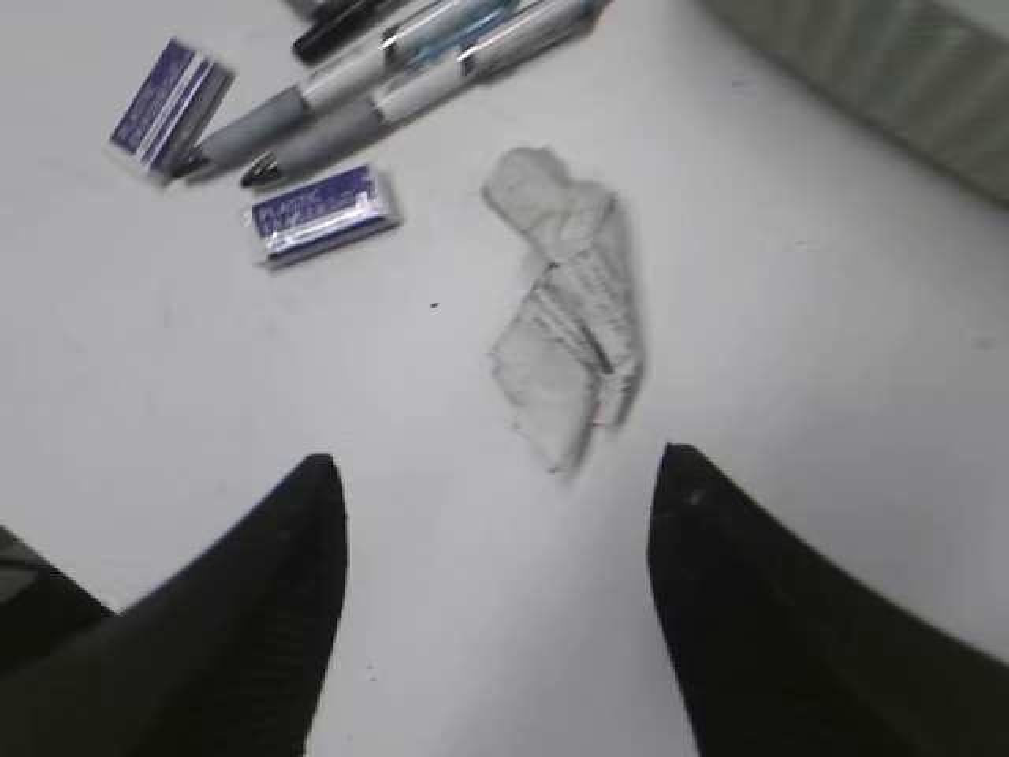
3D dist the waste paper near (568,316) to the blue eraser near (319,213) ... 88mm.
object length the blue eraser near (319,213) ... 48mm.
the blue eraser near (319,213) - width ... 21mm.
